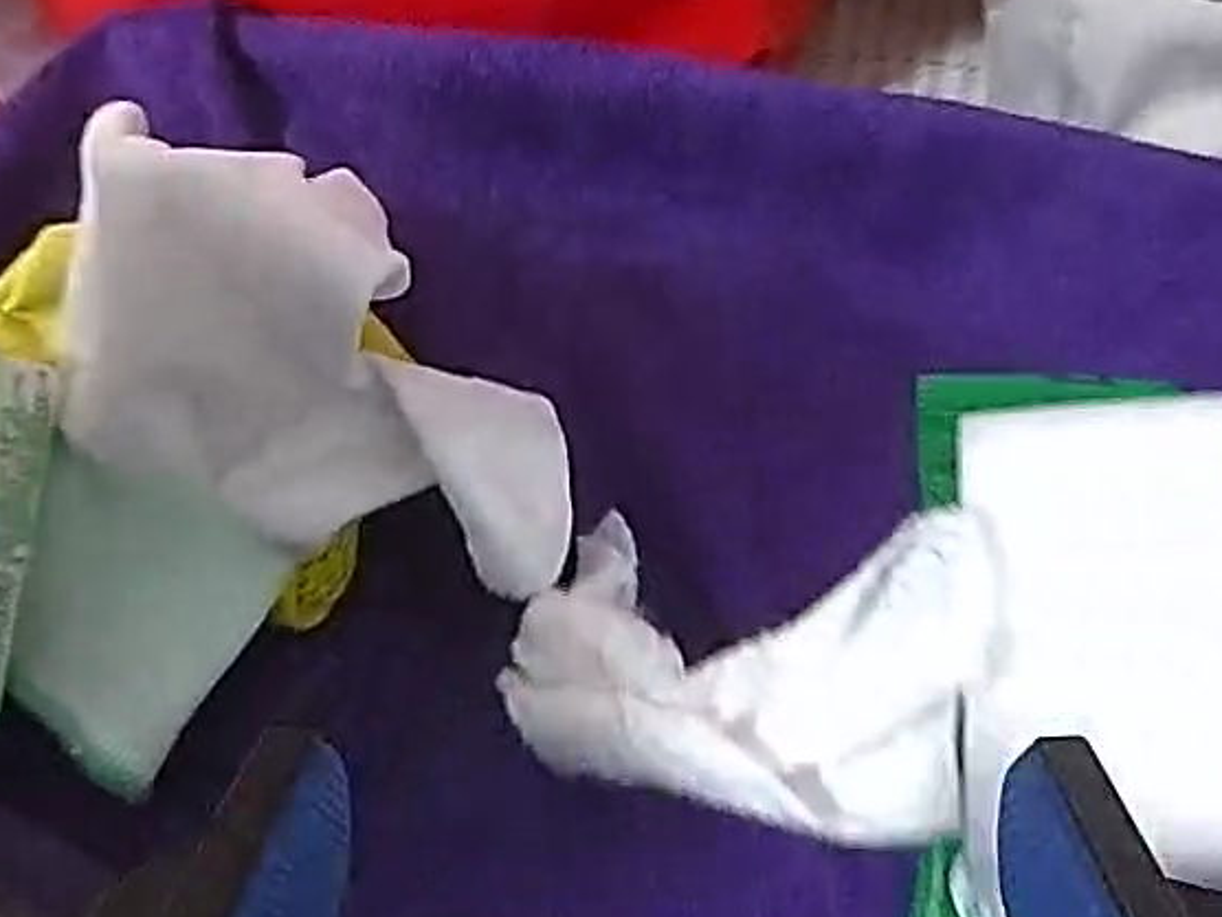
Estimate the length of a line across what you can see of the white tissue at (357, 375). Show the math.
True span ≈ 9.5 cm
Endpoints: (71, 286), (566, 441)
Span in pixels = √((566 - 71)² + (441 - 286)²) = 519 px
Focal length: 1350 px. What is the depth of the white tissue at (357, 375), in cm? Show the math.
Distance from the camera = focal length × true span / span in pixels = 1350 × 9.5 / 519 = 24.7 cm
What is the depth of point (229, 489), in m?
0.24
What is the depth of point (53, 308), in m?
0.28
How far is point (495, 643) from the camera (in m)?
0.25
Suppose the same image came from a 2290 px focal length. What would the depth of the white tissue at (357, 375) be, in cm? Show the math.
Distance from the camera = focal length × true span / span in pixels = 2290 × 9.5 / 519 = 41.9 cm
